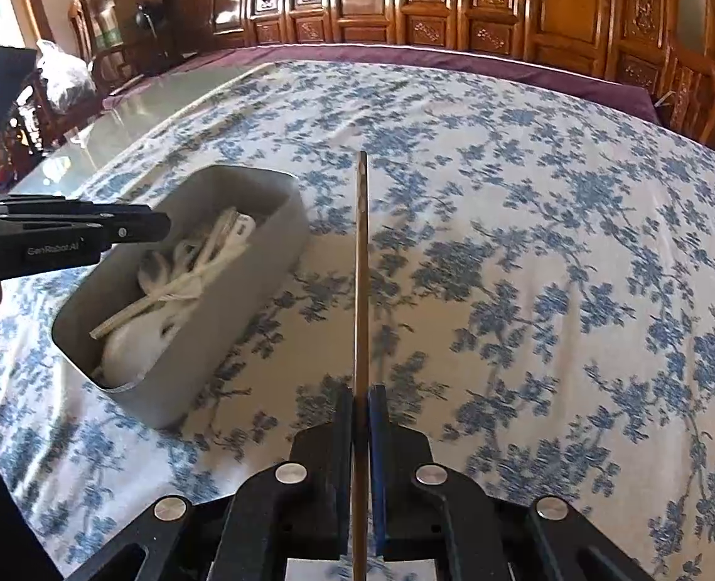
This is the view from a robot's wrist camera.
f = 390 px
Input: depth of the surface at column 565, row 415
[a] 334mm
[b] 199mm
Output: [b] 199mm
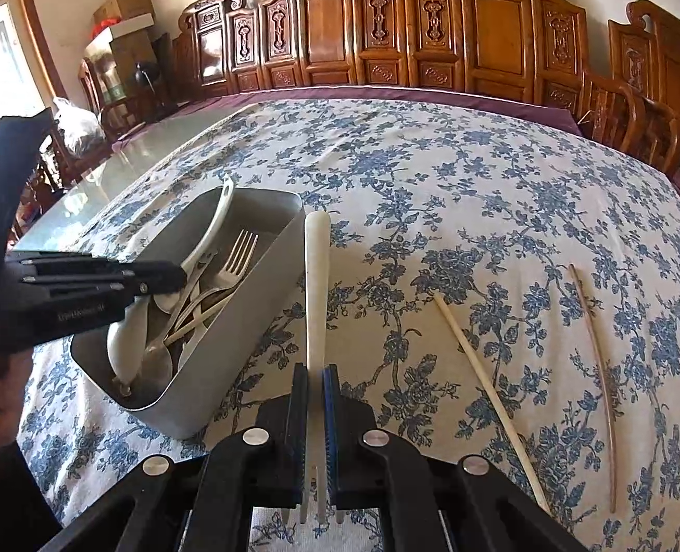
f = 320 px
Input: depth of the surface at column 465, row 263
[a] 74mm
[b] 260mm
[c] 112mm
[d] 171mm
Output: [b] 260mm
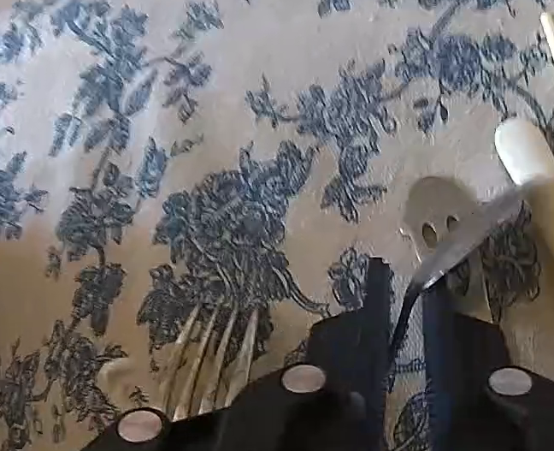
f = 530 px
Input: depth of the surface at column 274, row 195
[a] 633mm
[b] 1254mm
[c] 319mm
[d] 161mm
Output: [d] 161mm
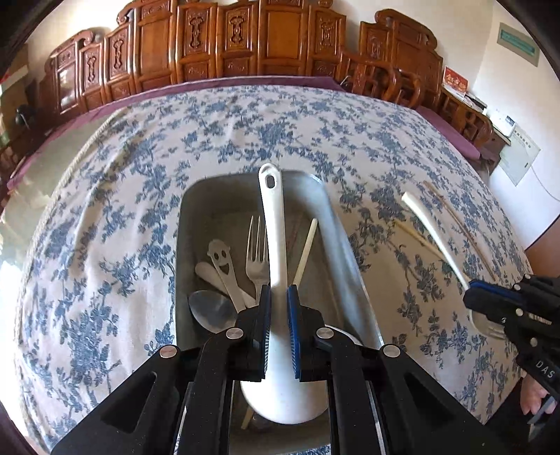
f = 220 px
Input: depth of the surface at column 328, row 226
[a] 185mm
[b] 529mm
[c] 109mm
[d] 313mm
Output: [a] 185mm
